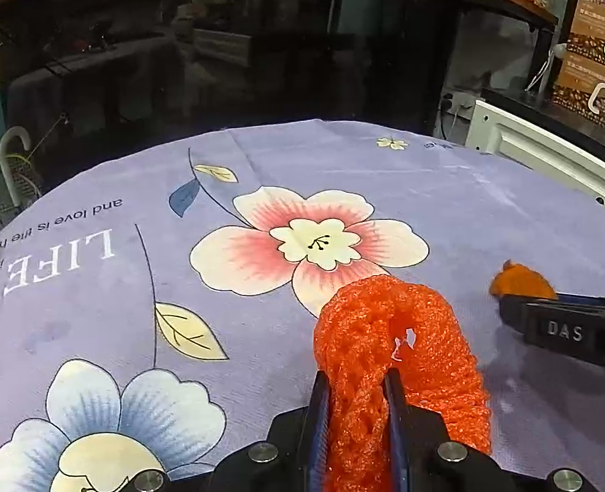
**Is it the spot at pixel [182, 292] or the spot at pixel [217, 405] that's closer to the camera?**
spot at pixel [217, 405]

**Is it the spot at pixel [84, 102] or the spot at pixel [402, 362] that's closer to the camera?**
spot at pixel [402, 362]

**Is it the spot at pixel [492, 474] or the spot at pixel [432, 99] that's closer to the camera?**
spot at pixel [492, 474]

**Does the spot at pixel [91, 172] sit beyond the 30 cm mark from the camera? (Y/N)**
Y

